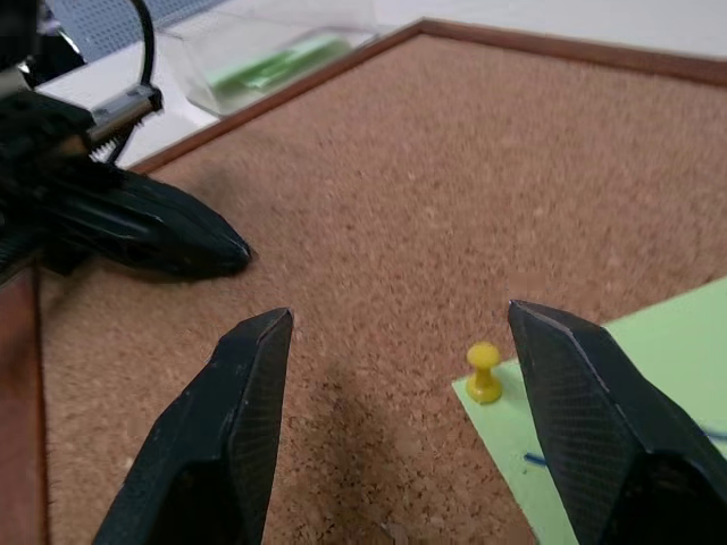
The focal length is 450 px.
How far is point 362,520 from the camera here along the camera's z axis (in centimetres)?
9.4

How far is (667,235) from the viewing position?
126mm

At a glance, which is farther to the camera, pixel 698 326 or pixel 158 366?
pixel 158 366

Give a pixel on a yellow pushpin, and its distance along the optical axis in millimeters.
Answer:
(485, 372), 100 millimeters

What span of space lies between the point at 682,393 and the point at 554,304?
0.112ft

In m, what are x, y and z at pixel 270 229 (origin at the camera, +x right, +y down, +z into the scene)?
(-0.034, -0.017, 0.176)

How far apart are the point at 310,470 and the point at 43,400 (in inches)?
3.81

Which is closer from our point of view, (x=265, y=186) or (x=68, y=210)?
(x=68, y=210)

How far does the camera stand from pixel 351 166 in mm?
195

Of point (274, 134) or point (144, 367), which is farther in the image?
point (274, 134)

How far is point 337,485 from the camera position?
100 mm

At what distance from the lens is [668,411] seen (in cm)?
6.2

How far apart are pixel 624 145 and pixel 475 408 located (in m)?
0.116

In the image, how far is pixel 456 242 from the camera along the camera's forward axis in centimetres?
14.5

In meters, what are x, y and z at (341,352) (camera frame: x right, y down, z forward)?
(-0.005, 0.022, 0.126)

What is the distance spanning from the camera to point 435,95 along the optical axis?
223 millimetres

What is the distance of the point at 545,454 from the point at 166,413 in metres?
0.072

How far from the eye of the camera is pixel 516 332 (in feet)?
0.343
